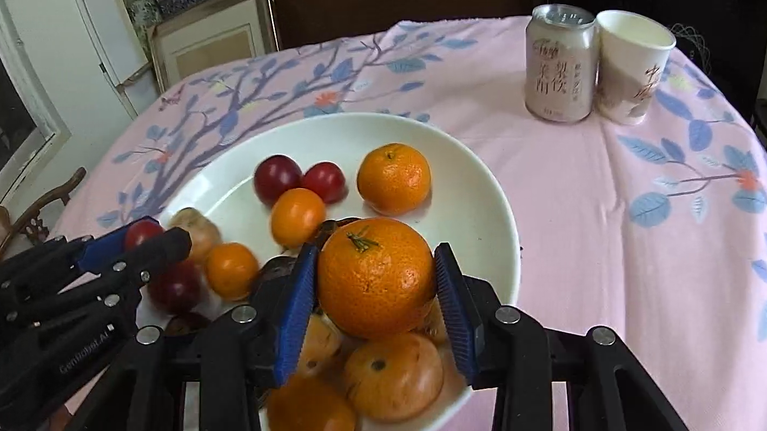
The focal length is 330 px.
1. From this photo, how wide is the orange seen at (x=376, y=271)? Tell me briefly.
Around 4 centimetres across.
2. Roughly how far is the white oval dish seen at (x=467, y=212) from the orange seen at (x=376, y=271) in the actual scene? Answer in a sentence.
The distance is about 11 centimetres.
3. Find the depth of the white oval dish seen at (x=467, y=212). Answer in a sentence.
The white oval dish seen at (x=467, y=212) sits about 20 centimetres away.
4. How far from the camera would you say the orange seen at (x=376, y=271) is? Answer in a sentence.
I'd estimate 10 centimetres.
